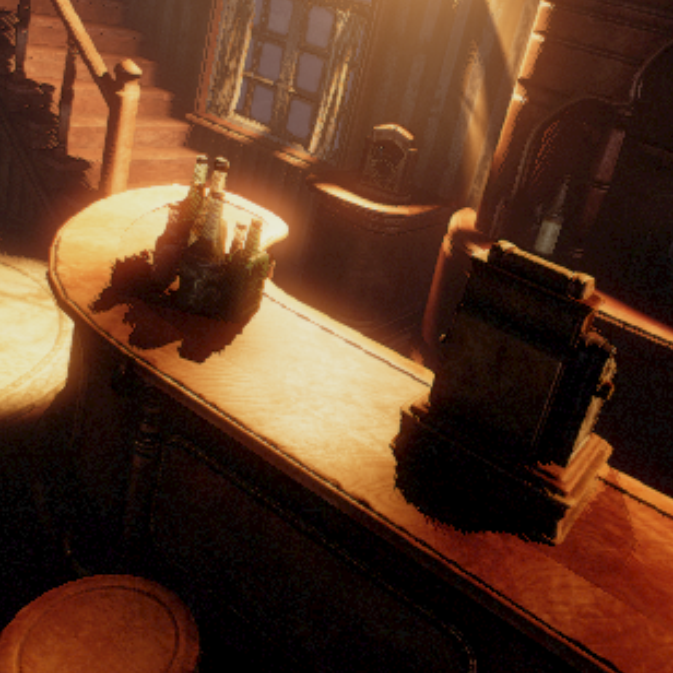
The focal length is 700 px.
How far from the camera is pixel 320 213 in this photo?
4268 millimetres

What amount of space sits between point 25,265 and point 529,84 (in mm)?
3260

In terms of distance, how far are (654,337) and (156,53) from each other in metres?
4.74

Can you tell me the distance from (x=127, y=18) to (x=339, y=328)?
189 inches

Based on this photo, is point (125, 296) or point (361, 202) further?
point (361, 202)

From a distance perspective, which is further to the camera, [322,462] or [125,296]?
[125,296]

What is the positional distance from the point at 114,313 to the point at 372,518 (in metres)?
1.08

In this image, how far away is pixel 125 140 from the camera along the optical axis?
4450 millimetres

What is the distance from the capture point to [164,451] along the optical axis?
224 cm

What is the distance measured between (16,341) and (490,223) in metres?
2.60

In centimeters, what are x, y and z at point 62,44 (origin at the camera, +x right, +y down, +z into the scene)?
(-208, -226, 547)

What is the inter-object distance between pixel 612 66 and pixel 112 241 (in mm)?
2583

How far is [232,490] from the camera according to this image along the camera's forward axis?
6.88 ft

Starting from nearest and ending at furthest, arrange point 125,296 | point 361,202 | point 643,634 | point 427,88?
point 643,634, point 125,296, point 361,202, point 427,88

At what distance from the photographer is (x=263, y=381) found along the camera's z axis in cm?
212

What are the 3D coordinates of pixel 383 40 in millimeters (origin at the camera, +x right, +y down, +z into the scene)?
(325, -2049, 4598)

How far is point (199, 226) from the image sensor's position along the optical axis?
2.43 metres

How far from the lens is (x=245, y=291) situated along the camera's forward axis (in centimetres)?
234

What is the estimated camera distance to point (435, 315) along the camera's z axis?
4089 millimetres

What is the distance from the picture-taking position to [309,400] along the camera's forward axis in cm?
208

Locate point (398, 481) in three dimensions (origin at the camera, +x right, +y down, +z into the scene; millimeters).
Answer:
(167, 353, 1812)

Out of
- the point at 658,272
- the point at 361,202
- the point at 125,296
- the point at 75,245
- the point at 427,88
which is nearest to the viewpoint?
the point at 125,296

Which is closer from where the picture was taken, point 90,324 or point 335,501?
point 335,501
